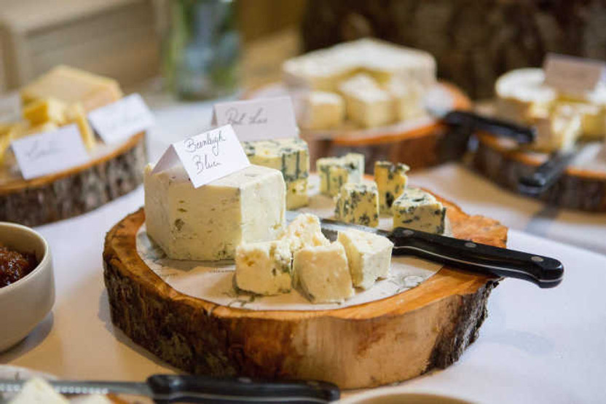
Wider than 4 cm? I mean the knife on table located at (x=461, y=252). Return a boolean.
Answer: False
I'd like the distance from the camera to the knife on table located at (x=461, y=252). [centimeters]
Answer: 77 cm from the camera.
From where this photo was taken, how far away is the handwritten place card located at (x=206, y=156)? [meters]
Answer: Estimated at 0.77 m.
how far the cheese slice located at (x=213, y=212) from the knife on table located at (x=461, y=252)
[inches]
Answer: They're about 7 in apart.
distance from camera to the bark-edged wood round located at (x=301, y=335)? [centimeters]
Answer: The camera is 72 cm from the bark-edged wood round located at (x=301, y=335).
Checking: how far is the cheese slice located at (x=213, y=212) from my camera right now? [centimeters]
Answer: 77 cm or so.
